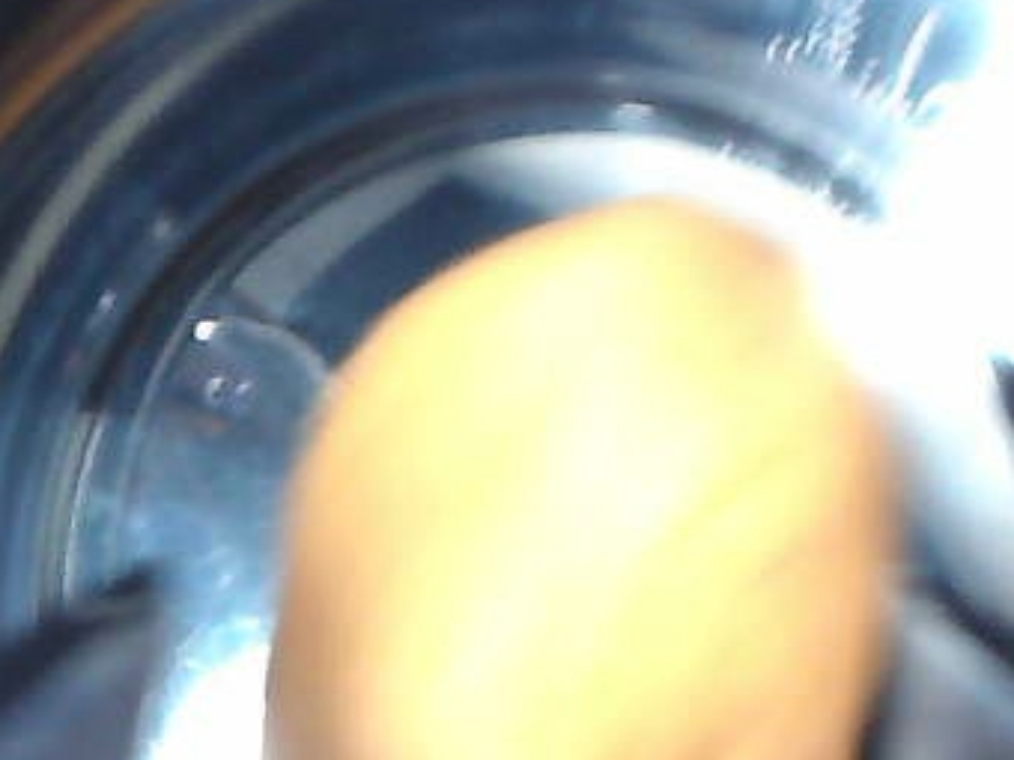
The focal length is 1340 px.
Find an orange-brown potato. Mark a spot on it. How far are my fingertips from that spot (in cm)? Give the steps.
Where the fingertips would meet: pixel (520, 592), depth ~ 13.4 cm
Orange-brown potato: pixel (586, 520), depth ~ 10.5 cm
Forward = object depth - fingertip depth = 10.5 - 13.4 = -2.9 cm
Right of the fingertips ~ 0.5 cm
Down from the fingertips ~ -1.1 cm
Straight-line distance = sqrt(forward**2 + right**2 + down**2) = sqrt((-2.9)**2 + 0.5**2 + (-1.1)**2) = 3.1 cm
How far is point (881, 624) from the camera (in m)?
0.122
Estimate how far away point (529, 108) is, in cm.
17.7
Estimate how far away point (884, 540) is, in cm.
12.1
